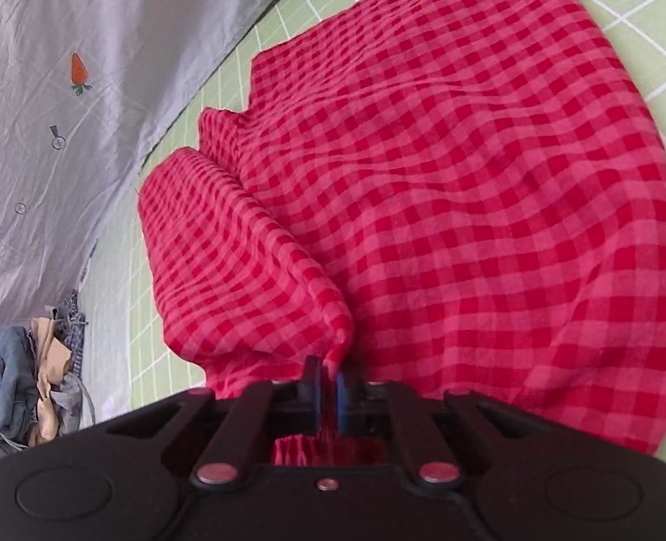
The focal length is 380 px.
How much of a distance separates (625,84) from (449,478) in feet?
0.511

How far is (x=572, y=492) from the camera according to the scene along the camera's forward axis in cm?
4.5

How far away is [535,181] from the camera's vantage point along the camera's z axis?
13.0 centimetres

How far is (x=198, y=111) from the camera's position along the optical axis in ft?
1.442

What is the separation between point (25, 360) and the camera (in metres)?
0.544

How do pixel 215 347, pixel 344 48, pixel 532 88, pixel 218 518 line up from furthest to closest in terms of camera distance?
pixel 344 48 → pixel 215 347 → pixel 532 88 → pixel 218 518

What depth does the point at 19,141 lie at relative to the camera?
17.82 inches

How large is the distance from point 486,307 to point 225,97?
369 millimetres

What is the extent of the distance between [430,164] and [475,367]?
3.72 inches

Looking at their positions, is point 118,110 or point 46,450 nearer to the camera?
point 46,450

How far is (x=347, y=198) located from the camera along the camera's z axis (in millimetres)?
187

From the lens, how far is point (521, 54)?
14.7cm

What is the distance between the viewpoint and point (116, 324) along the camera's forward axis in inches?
17.96

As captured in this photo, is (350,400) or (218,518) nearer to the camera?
(218,518)

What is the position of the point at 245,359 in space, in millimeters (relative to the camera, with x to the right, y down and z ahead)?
(-41, 42, 175)

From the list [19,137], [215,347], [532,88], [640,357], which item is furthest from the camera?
[19,137]

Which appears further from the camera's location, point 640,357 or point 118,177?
point 118,177

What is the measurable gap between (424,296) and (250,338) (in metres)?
0.078

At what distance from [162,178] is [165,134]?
0.719ft

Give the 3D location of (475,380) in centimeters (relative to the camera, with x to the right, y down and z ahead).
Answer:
(5.5, 4.2, 13.6)

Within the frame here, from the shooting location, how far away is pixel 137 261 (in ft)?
1.469

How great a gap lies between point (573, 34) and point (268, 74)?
0.244 m

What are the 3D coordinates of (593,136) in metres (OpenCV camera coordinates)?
(0.099, -0.051, 0.113)
